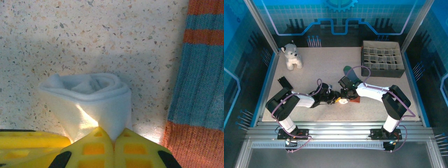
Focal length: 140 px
Prompt: How much must you move, and which ways, to put your fingers on the flat sock at (x=203, y=87)? A rough figure will do. Reply in plain English.
Response: The move that takes the tool tip to the flat sock at (x=203, y=87), in its own frame, is 6 centimetres right, 3 centimetres up and 2 centimetres forward.

